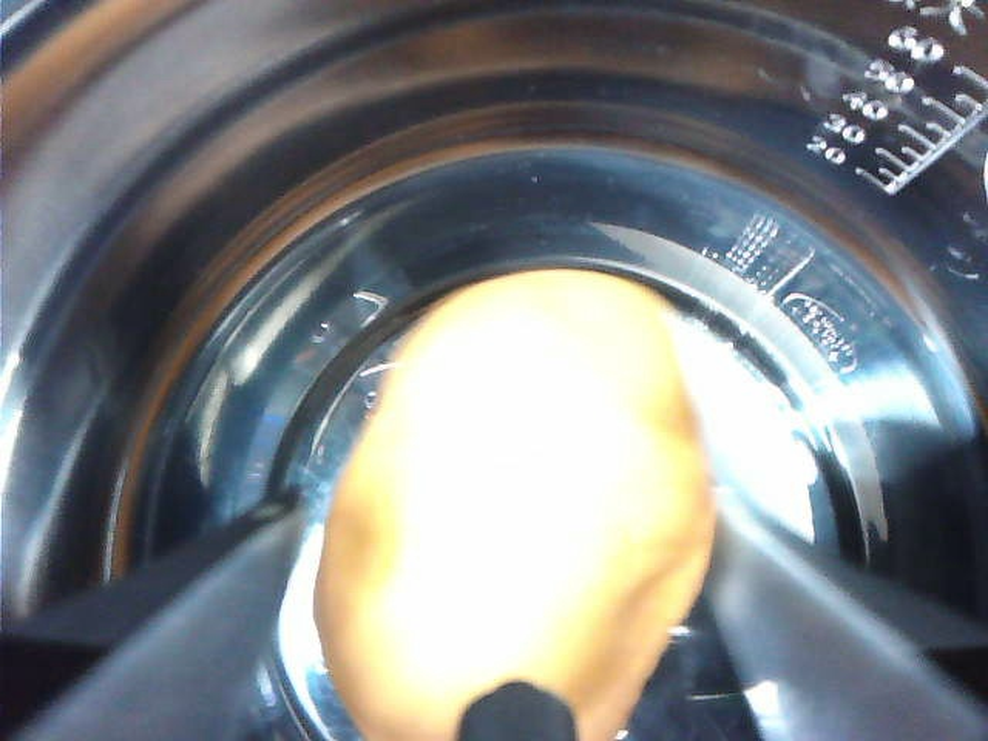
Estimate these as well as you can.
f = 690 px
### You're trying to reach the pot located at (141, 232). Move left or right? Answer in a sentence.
To center on the pot located at (141, 232), the arm must translate left.

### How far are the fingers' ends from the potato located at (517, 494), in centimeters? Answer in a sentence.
Distance from the claw tips to the potato located at (517, 494) is estimated at 4.7 centimeters.

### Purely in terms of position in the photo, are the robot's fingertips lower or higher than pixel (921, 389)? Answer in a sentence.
In the photo, the robot's fingertips appear lower than pixel (921, 389).

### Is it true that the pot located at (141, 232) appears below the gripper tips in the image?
No.

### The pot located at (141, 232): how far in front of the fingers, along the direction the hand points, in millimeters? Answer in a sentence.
The pot located at (141, 232) lies ahead of the gripper tips, along the gripper axis, by 13 millimeters.

